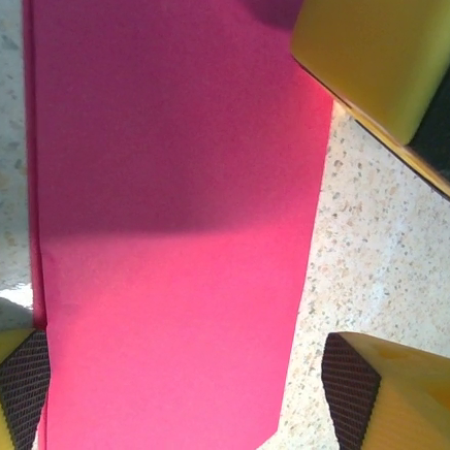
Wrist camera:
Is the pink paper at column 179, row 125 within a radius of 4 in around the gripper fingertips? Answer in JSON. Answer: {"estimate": true}
